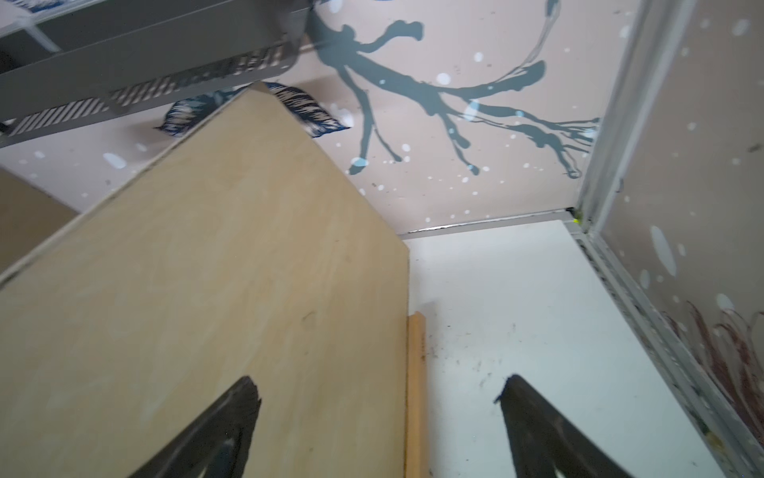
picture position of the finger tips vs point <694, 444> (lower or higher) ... higher
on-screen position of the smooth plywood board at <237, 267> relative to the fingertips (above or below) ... above
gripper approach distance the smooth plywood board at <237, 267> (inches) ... 4
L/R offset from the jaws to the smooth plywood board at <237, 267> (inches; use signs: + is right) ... -4
